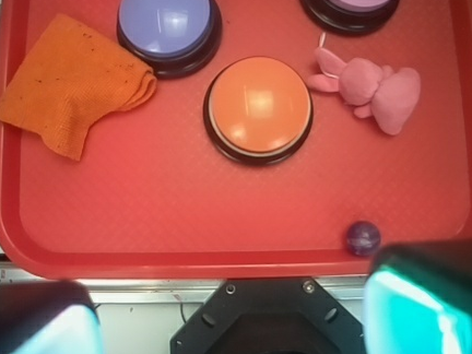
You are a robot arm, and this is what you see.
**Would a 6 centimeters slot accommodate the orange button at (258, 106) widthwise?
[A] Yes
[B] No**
B

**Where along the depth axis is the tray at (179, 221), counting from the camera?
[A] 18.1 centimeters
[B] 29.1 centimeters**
B

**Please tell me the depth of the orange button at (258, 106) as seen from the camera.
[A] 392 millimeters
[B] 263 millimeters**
B

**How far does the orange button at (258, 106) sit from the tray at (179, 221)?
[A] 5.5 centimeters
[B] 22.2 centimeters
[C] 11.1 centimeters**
C

